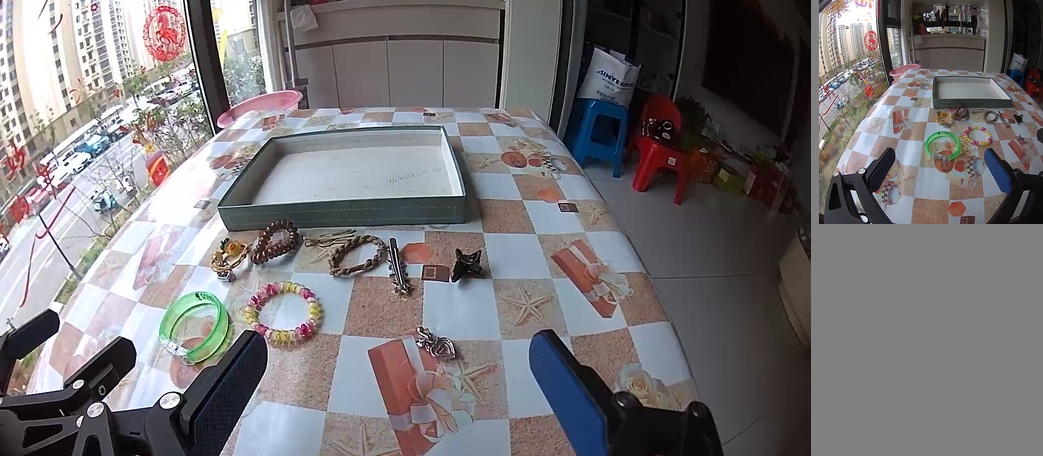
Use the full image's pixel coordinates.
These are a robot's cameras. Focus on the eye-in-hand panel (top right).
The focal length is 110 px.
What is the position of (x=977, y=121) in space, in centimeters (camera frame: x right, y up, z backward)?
(13.4, -2.5, -28.7)

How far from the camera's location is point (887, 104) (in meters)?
0.375

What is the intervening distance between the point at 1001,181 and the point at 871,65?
1.291 metres

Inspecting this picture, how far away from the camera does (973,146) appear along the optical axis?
0.222 m

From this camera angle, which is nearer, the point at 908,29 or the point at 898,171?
the point at 898,171

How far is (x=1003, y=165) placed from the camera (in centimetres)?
6.3

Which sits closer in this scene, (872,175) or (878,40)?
(872,175)

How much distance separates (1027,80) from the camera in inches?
50.21

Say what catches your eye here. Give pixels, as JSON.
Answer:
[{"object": "translucent green plastic bangle", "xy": [942, 146]}, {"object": "pastel pink-and-yellow beaded bracelet", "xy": [977, 135]}]

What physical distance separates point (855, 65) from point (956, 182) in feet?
3.601

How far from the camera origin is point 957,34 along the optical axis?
1.218 m

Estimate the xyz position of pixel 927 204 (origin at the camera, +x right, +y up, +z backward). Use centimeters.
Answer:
(-1.1, -16.0, -13.5)

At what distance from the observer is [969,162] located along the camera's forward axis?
0.192 m

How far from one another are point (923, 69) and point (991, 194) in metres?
0.733

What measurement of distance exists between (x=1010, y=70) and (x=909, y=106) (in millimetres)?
1807

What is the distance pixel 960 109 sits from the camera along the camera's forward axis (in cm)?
33.4

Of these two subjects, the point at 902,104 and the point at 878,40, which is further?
the point at 878,40

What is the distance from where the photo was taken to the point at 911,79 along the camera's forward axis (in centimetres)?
55.1
